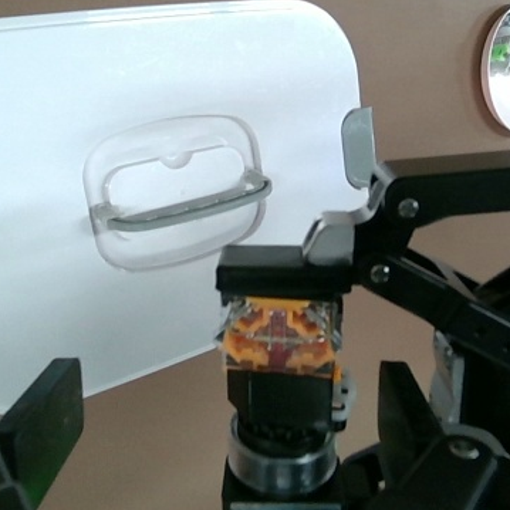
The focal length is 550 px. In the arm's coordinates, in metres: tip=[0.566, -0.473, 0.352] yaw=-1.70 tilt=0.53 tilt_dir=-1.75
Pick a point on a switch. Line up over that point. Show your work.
Switch: at (283, 387)
Going straight down, the gripper lands at: (228, 393)
Error right in the picture ≈ 0.013 m
Error up in the picture ≈ 0.002 m
Picture right, in the arm's axes = (cos(yaw), sin(yaw)) = (cos(-1.70), sin(-1.70)) = (-0.129, -0.992)
Picture up, in the arm's axes = (-sin(yaw), cos(yaw)) = (0.992, -0.129)
Move = error right × picture right + error up × picture up = 0.013 × (-0.129, -0.992) + 0.002 × (0.992, -0.129) = (0.000, -0.013) m
New position = tip + move = (0.566, -0.473) + (0.000, -0.013) = (0.566, -0.486) m
Length of the move = √(0.000² + (-0.013)²) = 0.013 m
Lined up already (within 0.02 m)? 0.013 < 0.02, so yes
